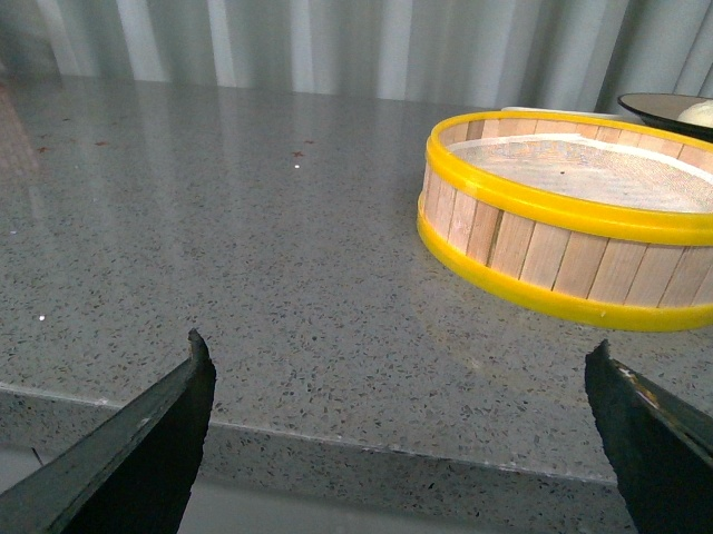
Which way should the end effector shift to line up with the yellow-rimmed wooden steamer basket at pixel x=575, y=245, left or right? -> right
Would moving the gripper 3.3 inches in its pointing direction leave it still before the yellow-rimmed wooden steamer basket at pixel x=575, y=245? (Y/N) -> Y
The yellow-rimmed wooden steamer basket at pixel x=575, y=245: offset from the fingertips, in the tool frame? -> right: 4.0 inches / down: 1.2 inches / forward: 4.8 inches
